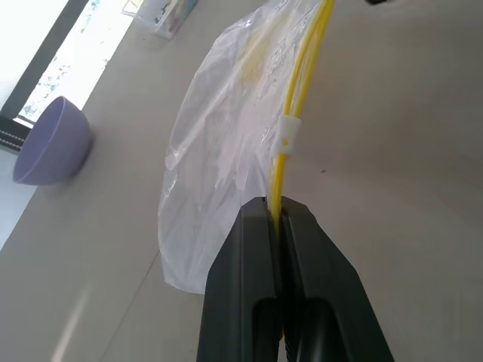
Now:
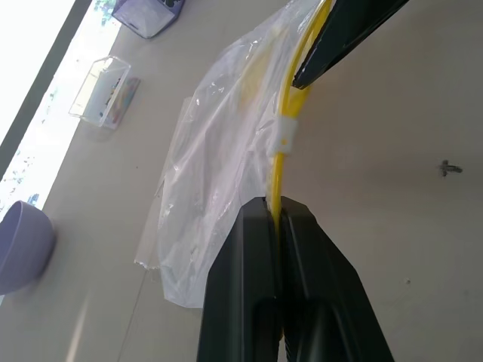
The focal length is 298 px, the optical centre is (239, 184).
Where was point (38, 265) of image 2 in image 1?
[72, 165]
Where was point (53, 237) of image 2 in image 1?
[90, 140]
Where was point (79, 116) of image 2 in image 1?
[133, 15]
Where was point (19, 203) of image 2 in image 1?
[61, 98]
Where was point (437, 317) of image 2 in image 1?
out of view
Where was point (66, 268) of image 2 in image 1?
[100, 174]
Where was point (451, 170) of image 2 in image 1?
out of view
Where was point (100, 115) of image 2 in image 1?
[155, 20]
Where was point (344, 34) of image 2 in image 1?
moved
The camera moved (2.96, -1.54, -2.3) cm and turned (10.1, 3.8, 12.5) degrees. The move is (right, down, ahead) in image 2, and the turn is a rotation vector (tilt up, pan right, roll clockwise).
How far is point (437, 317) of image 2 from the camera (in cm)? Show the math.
In image 1: out of view, so can't triangulate
Depth ≈ 10.0 cm
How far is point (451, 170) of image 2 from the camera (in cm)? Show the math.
In image 1: out of view, so can't triangulate
Depth ≈ 11.4 cm
